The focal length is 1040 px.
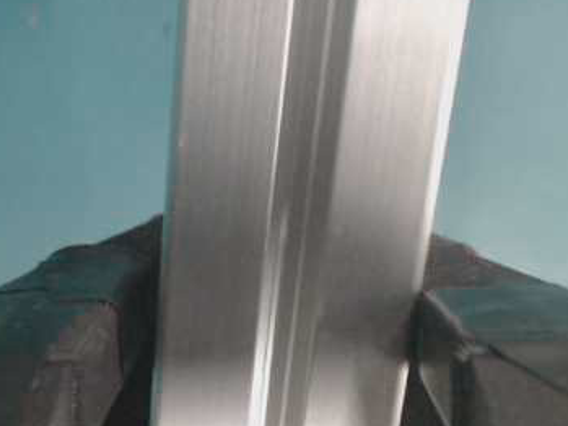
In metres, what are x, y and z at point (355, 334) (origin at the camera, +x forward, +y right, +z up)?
(0.118, 0.008, -0.014)

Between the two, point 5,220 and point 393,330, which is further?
point 5,220

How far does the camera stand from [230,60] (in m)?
0.110

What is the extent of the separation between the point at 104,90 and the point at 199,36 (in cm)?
29.0

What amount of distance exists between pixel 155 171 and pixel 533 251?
15.2cm

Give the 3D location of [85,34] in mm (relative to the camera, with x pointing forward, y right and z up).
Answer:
(386, -75, 67)

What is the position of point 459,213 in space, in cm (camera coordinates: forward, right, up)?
(41.1, 7.0, 0.0)

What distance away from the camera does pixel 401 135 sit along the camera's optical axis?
0.370 feet

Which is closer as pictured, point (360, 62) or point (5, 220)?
point (360, 62)

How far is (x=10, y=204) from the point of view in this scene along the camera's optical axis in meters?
0.401

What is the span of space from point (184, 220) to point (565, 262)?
32.3 cm

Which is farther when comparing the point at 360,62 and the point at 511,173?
the point at 511,173

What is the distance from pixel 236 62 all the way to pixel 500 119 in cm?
30.9

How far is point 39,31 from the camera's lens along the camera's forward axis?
386 mm

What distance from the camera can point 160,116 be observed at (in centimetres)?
39.1

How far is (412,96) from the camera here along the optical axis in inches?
4.40

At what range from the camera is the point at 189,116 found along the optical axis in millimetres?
111

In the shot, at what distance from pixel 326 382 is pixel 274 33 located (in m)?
0.040

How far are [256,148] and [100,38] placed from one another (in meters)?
0.287

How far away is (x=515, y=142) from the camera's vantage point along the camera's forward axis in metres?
0.408

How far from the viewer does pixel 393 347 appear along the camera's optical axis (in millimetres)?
119
